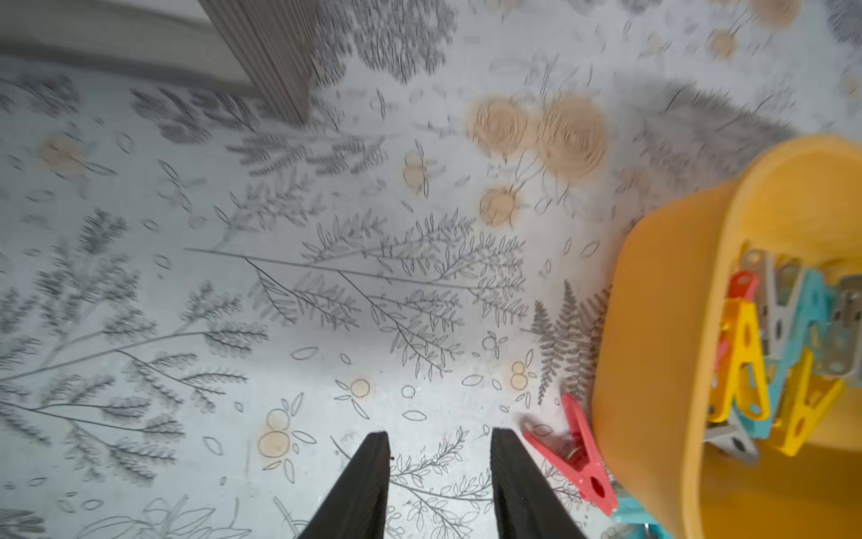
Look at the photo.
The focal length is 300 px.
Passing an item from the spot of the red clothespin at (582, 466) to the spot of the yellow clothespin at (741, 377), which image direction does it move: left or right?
right

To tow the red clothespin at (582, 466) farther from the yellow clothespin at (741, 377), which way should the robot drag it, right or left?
left

